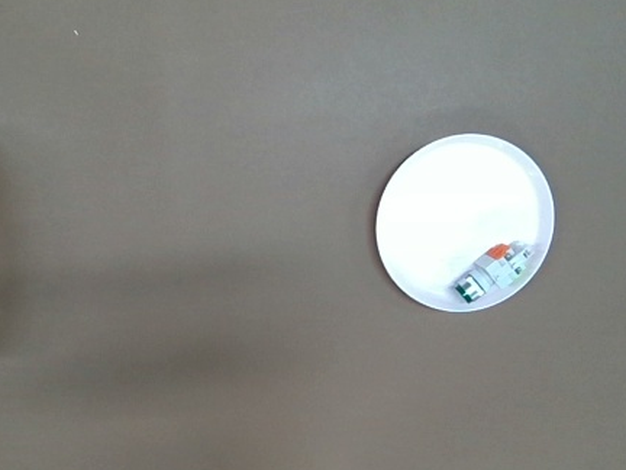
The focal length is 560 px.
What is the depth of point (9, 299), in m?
0.626
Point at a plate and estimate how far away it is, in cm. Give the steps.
Pixel: (467, 193)
Endpoints: (376, 222), (554, 222)
Apparent span = 554 − 376 = 178 px
True span ≈ 18.6 cm
Distance from the camera = focal length × true span / apparent span = 560 × 18.6 / 178 = 58.5 cm
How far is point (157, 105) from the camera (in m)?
0.577
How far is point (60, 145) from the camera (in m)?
0.588
